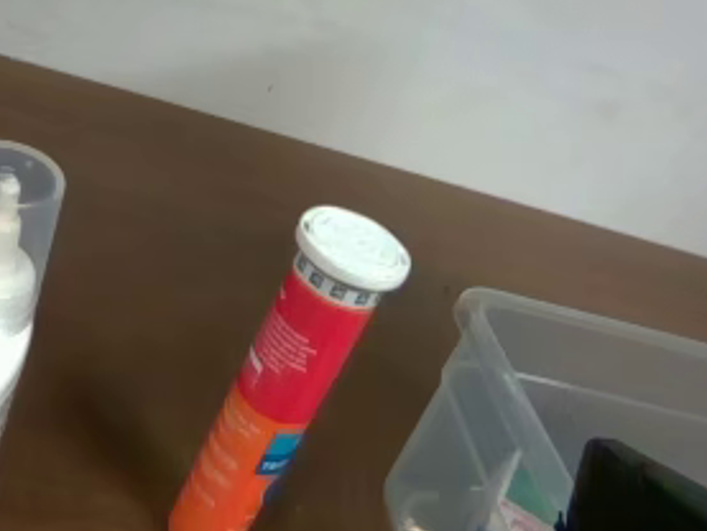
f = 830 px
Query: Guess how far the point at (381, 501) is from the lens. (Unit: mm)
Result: 369
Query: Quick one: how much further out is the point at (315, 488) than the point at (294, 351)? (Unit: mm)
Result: 100
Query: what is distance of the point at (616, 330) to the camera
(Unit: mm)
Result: 353
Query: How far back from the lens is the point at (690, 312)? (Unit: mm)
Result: 690
